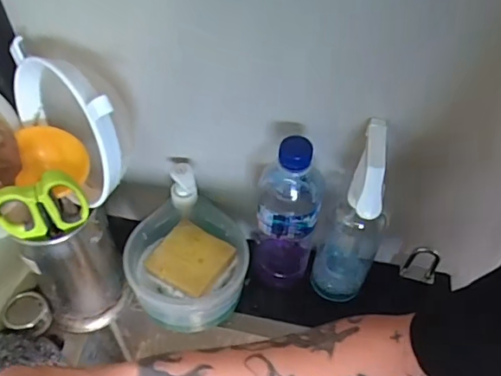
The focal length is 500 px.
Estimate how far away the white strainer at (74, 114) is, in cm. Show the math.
Edge pixels: (10, 45), (121, 179)
Real span ≈ 16.8 cm
Span in pixels = √((121 - 10)² + (179 - 45)²) = 174 px
Depth = focal length × real span / span in pixels = 500 × 16.8 / 174 = 48.3 cm
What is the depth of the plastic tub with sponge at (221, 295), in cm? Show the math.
Edge pixels: (200, 195), (200, 330)
Real span ≈ 16.1 cm
Span in pixels = 330 - 195 = 135 px
Depth = focal length × real span / span in pixels = 500 × 16.1 / 135 = 59.6 cm
